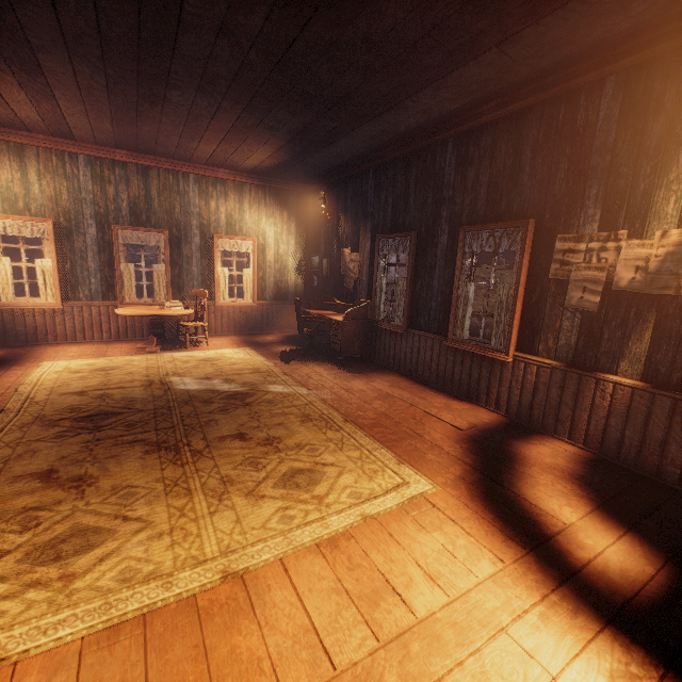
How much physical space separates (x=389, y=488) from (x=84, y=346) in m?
7.04

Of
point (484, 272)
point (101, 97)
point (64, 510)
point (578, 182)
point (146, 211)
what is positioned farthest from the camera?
point (484, 272)

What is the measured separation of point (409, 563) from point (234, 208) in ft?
27.2

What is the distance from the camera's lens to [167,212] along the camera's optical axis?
300 inches

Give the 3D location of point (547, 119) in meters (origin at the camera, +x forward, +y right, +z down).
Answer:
(3.84, 2.32, -2.49)

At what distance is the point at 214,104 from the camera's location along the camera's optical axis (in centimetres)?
477

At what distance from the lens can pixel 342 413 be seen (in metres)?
4.30

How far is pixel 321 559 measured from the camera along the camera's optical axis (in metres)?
2.12

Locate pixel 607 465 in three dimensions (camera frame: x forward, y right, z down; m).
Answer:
(3.41, 2.67, 1.24)

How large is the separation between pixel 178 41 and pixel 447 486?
197 inches

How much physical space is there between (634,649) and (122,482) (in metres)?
3.37

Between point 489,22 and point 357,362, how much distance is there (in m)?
5.05

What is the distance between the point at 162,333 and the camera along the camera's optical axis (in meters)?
7.04

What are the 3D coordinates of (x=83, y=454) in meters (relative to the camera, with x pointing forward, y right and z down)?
(3.04, -2.30, 1.01)

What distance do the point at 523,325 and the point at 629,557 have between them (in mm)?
2570

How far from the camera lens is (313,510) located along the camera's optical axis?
2.50m

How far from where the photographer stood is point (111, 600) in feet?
5.81

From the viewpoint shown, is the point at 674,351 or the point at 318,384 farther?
the point at 318,384

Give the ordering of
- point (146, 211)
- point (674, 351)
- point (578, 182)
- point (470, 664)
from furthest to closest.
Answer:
point (146, 211)
point (578, 182)
point (674, 351)
point (470, 664)

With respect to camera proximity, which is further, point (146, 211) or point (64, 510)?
point (146, 211)

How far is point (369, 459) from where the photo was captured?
321cm

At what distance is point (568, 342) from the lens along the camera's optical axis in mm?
3791
